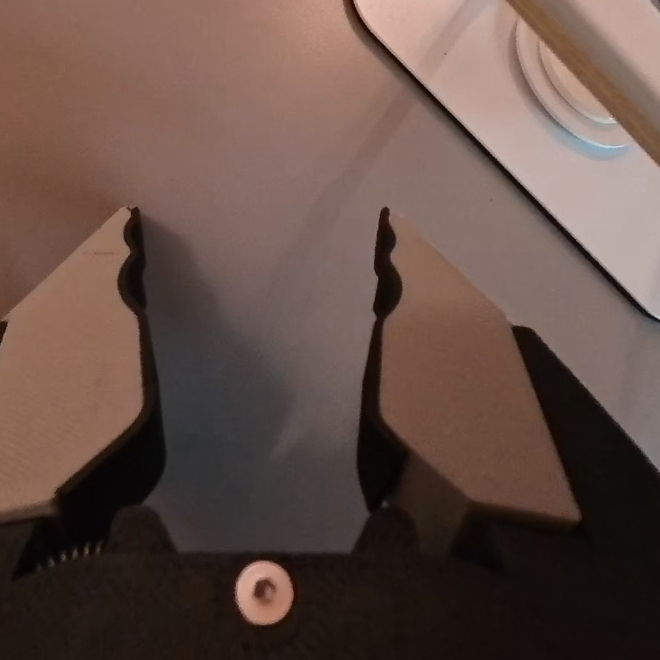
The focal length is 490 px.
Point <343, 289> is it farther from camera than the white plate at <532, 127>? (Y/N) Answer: N
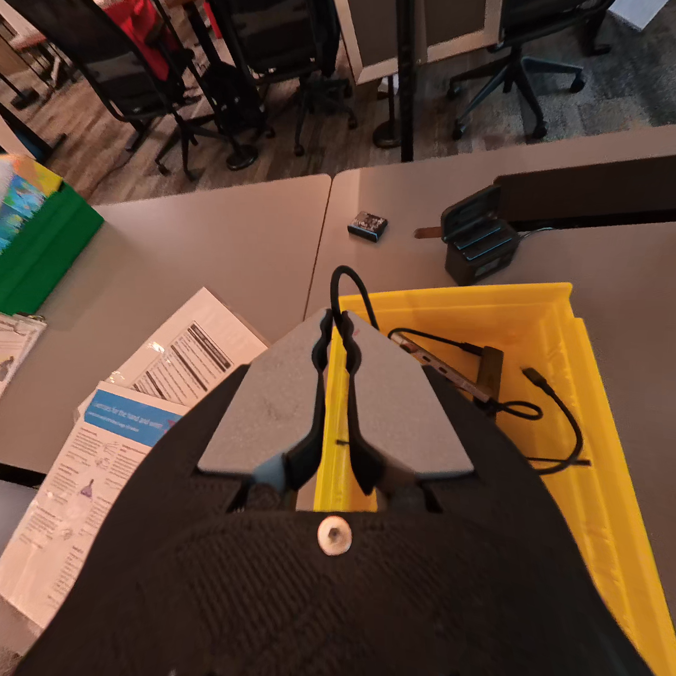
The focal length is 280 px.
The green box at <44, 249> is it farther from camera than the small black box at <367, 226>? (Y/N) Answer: Y
